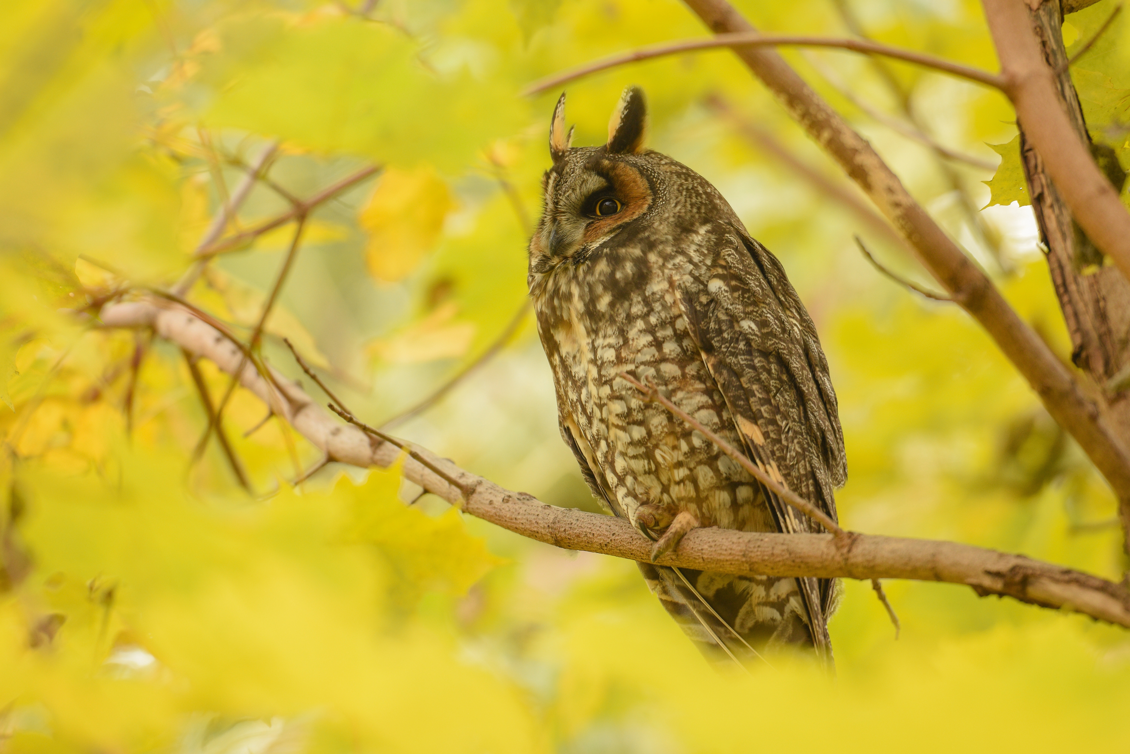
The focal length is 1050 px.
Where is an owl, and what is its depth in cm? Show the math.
Pixel: (699, 354)
Edge pixels: (564, 96), (781, 648)
Size in the image = √((781 − 564)² + (648 − 96)²) = 593 px
True size ≈ 35.0 cm
Depth = focal length × true size ÷ size in the image = 1050 × 35.0 ÷ 593 = 62.0 cm
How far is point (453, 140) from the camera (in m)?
0.459
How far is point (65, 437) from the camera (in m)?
0.597
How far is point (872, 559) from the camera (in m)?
0.387
